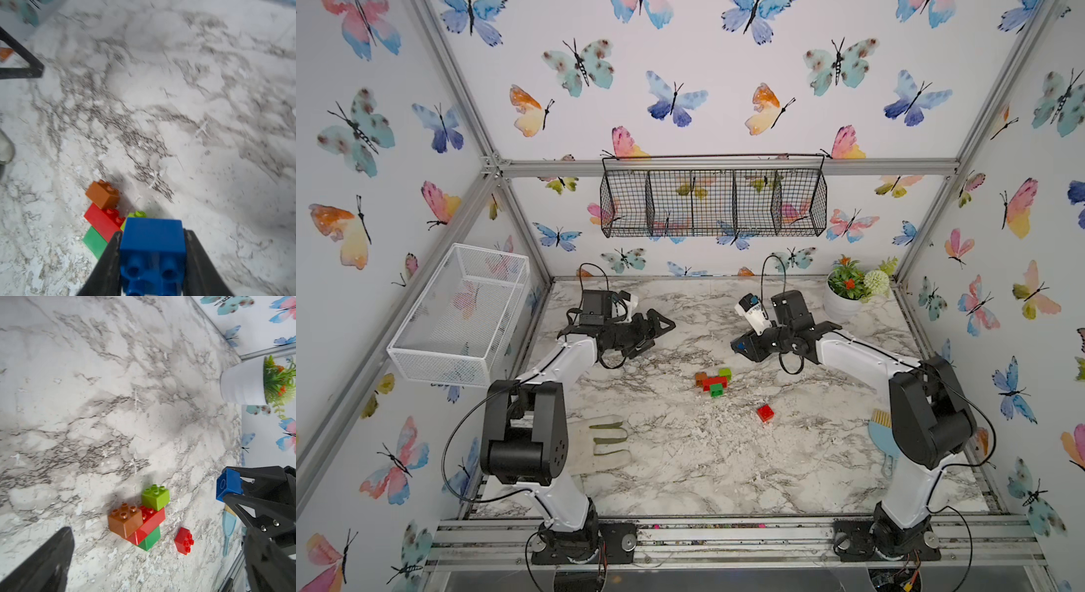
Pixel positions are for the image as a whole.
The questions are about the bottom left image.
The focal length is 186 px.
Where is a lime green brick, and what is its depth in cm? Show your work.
Position in the image: (155, 496)
Edge pixels: (143, 492), (169, 501)
Span in pixels = √((169 − 143)² + (501 − 492)²) = 28 px
Actual span ≈ 4.3 cm
Distance from the camera = focal length × actual span ÷ span in pixels = 186 × 4.3 ÷ 28 = 28.6 cm
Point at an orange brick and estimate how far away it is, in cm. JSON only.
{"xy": [124, 520], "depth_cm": 22.7}
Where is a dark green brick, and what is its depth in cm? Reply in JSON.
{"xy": [149, 540], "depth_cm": 25.7}
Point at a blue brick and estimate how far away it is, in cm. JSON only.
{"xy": [228, 484], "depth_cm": 22.4}
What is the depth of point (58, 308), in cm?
19.8
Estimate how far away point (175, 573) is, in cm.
36.8
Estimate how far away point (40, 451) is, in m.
0.183
